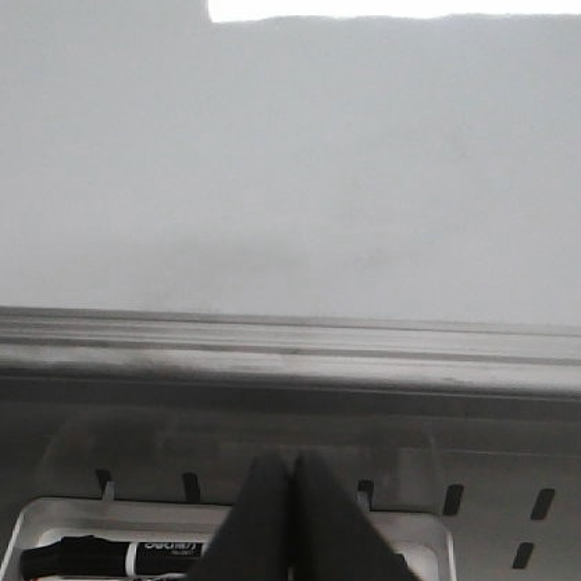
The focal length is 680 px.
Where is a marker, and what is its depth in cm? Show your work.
Location: (82, 556)
Edges: (111, 540), (112, 575)
Size in the image = sqrt((112 - 111)**2 + (575 - 540)**2) = 35 px
Actual size ~ 1.5 cm
Depth = focal length * actual size / size in the image = 680 * 1.5 / 35 = 29.1 cm
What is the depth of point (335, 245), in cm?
20.4
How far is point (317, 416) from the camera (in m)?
0.213
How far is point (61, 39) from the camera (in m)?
0.210
